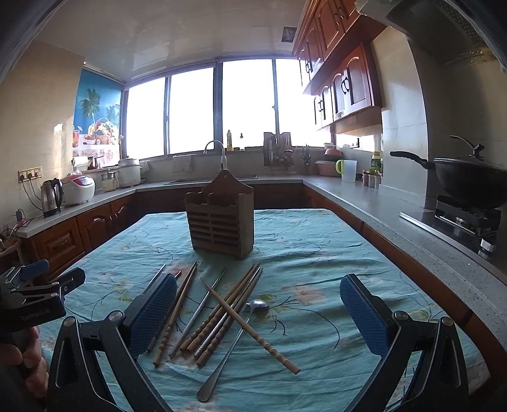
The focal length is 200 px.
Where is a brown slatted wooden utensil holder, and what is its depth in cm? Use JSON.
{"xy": [221, 219], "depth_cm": 40.3}
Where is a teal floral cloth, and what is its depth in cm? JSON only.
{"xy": [317, 254], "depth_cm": 41.2}
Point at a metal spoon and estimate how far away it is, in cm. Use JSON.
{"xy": [236, 342], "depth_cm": 20.1}
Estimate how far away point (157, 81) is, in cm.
181.3
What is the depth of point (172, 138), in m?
2.057
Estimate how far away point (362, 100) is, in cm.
83.2
